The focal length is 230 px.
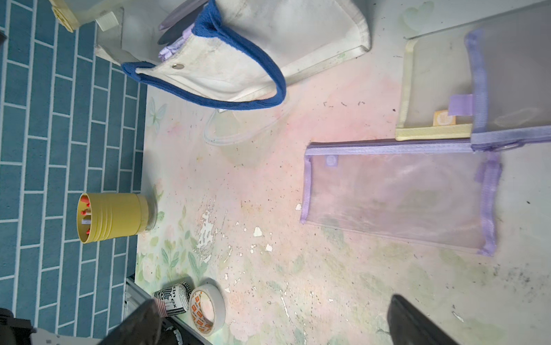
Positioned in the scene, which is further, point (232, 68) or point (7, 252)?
point (7, 252)

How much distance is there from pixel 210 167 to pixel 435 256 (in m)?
0.425

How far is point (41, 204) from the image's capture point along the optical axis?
1.856 ft

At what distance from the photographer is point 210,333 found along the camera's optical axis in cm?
47.3

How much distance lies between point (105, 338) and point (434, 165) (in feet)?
1.080

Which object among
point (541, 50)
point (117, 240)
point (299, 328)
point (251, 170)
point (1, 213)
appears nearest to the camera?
point (541, 50)

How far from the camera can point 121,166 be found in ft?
2.329

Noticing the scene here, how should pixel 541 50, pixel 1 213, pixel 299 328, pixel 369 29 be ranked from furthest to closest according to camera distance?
pixel 1 213 → pixel 299 328 → pixel 369 29 → pixel 541 50

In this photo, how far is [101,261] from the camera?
681mm

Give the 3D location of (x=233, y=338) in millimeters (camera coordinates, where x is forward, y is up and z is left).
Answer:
(462, -308, 84)

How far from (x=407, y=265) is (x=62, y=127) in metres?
0.809

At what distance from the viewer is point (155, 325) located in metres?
0.091

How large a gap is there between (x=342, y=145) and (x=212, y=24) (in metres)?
0.232

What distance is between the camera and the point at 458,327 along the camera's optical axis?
0.878 feet

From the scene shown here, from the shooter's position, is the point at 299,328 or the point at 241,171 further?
the point at 241,171

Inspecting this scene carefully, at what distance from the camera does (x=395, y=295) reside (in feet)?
0.330

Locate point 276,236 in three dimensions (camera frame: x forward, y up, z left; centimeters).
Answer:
(41.3, -10.5, -0.1)

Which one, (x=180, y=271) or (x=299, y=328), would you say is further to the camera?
(x=180, y=271)

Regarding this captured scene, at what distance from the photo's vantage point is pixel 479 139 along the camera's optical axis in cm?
25.6

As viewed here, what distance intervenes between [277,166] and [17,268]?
2.210ft

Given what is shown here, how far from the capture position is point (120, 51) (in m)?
0.308

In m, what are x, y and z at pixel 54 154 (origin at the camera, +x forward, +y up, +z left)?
(0.582, 0.043, 0.572)

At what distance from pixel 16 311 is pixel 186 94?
684 mm
